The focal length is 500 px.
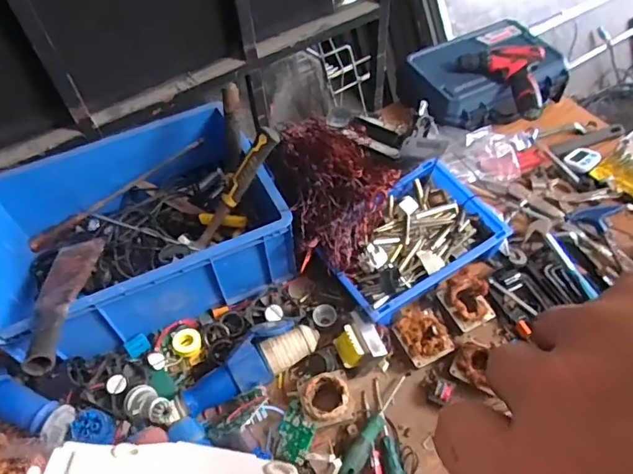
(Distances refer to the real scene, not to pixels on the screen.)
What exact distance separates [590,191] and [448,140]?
1.032ft

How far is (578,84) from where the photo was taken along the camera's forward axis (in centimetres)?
232.7

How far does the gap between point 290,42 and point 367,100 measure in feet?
1.842

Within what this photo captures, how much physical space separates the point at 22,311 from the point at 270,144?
0.499 meters

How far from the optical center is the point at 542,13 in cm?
205.0

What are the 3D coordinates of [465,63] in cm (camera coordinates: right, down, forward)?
(34.1, -39.8, 113.7)

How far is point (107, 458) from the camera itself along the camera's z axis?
6.32 inches

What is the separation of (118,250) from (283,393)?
15.96 inches

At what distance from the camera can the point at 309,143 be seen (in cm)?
88.0

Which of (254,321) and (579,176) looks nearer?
(254,321)

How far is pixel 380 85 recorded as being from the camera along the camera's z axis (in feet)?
4.591

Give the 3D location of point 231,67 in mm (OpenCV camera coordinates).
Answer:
(-185, -368, 1077)

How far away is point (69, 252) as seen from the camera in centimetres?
90.3

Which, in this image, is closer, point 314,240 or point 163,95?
point 314,240

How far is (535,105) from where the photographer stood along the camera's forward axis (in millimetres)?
1070

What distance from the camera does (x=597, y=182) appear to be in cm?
106.5

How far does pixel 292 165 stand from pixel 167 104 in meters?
0.377

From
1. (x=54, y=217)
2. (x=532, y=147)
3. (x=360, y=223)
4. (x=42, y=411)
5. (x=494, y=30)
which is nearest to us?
(x=42, y=411)

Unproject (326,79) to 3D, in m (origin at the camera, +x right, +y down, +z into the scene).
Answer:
(0.030, -0.496, 1.564)

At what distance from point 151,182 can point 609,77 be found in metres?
2.234

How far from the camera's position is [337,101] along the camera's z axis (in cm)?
163.8

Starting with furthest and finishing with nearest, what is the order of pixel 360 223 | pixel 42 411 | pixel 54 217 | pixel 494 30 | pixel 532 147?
1. pixel 494 30
2. pixel 532 147
3. pixel 54 217
4. pixel 360 223
5. pixel 42 411

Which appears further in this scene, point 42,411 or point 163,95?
point 163,95
